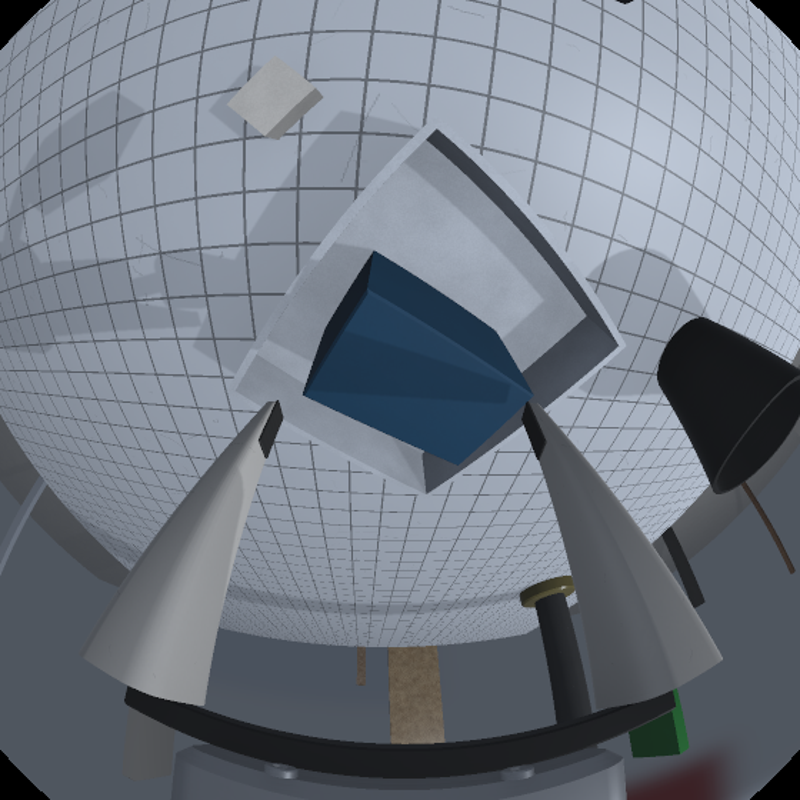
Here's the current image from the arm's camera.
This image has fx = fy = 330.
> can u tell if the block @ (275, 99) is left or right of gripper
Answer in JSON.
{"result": "left"}
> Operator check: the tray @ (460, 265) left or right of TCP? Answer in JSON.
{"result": "right"}
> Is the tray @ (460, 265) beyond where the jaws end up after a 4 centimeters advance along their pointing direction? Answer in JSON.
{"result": true}
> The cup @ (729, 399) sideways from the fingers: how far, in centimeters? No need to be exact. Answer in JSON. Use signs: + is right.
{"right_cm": 17}
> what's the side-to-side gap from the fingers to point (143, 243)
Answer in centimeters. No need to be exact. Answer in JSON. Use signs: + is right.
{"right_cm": -13}
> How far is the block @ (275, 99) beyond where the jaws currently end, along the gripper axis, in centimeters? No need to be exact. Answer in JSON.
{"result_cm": 4}
